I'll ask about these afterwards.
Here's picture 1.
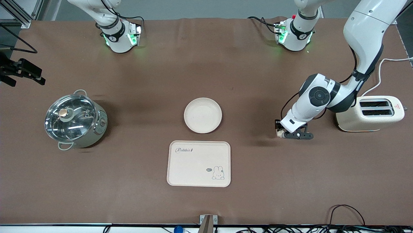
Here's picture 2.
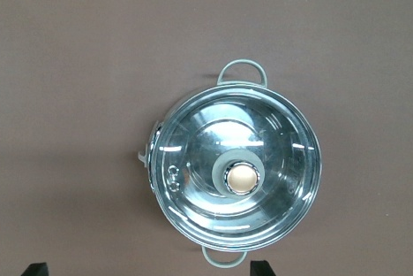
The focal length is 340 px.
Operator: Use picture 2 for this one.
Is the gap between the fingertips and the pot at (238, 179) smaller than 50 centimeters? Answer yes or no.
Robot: yes
